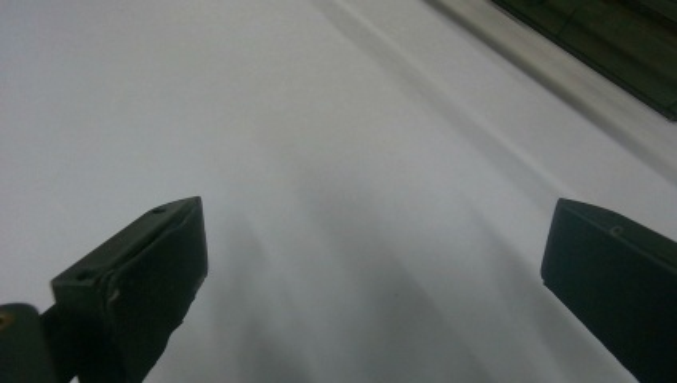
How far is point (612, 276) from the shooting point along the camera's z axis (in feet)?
0.23

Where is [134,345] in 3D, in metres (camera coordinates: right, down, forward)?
(-0.036, 0.027, 0.061)

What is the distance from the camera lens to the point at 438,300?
125mm

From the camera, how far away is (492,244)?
0.14 meters

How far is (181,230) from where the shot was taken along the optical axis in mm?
76

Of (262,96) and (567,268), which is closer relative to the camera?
(567,268)

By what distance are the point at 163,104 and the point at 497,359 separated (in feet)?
0.57

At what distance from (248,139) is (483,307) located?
11.7 cm

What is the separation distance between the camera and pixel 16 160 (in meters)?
0.14

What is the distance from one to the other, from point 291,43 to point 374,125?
72mm

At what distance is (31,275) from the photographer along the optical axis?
0.387 ft

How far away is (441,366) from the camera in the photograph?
0.11m

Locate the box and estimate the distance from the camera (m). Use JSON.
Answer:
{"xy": [615, 39], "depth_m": 0.190}

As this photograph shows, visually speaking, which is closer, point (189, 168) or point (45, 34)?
point (189, 168)

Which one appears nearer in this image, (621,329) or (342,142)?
(621,329)

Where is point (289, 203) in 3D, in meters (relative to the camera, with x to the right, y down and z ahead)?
(-0.019, 0.005, 0.141)

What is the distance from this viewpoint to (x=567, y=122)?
180 mm

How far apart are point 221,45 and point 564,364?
0.687 feet
